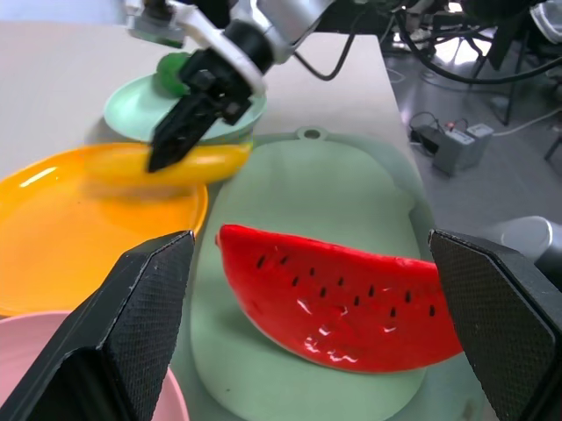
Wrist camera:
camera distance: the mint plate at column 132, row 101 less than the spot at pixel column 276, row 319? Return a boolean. false
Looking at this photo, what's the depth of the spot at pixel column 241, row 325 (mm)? 229 mm or so.
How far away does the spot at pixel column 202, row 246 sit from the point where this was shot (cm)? Approximately 27.4 cm.
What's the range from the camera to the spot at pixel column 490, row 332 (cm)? 7.2 cm, roughly.
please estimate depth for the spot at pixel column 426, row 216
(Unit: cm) Depth: 30.8 cm.
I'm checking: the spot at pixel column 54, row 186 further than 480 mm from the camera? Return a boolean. false
